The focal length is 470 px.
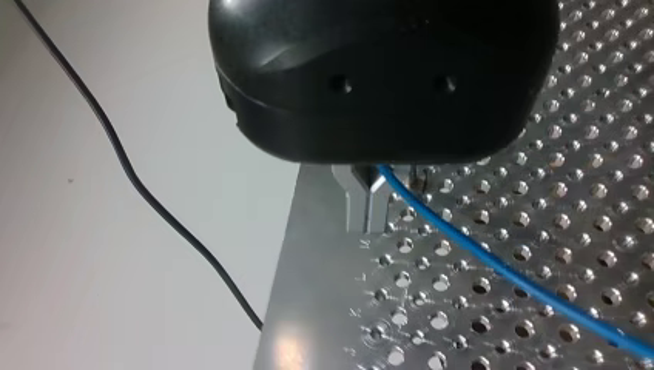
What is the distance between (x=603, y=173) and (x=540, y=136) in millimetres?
40

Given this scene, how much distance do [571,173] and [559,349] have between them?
9.9cm

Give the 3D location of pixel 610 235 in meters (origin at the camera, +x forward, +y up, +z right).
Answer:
(0.243, -0.018, 0.143)

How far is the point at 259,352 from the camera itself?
0.25 m

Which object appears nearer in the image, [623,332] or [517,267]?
[623,332]

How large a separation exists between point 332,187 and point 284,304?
0.08 m

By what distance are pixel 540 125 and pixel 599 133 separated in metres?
0.03

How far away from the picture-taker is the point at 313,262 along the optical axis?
267 millimetres

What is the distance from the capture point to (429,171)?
0.28 metres

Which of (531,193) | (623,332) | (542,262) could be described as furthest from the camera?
(531,193)

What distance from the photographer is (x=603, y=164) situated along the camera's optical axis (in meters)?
0.26

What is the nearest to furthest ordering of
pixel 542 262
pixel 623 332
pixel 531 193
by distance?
pixel 623 332 → pixel 542 262 → pixel 531 193

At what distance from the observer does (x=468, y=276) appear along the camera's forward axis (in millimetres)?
246

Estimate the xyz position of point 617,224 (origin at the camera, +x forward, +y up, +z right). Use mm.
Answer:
(245, -13, 148)

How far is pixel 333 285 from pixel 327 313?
16 mm

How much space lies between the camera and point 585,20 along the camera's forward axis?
31.8 centimetres

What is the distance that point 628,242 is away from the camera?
24.1 centimetres

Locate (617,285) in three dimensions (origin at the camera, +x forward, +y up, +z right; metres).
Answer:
(0.230, -0.042, 0.140)

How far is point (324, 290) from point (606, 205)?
0.16m

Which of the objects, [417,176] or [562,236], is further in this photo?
[417,176]

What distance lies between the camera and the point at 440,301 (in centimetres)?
24.3

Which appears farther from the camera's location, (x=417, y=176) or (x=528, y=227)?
(x=417, y=176)

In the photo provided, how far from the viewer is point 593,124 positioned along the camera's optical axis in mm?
277
